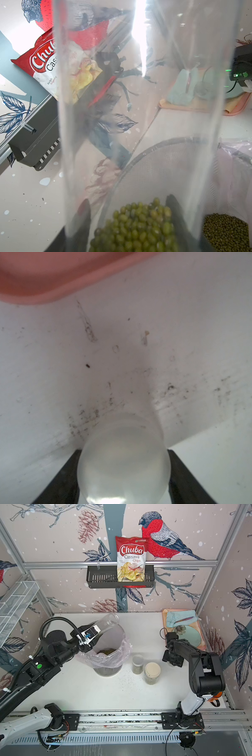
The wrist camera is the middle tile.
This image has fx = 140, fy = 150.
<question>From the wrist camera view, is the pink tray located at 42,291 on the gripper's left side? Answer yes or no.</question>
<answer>yes</answer>
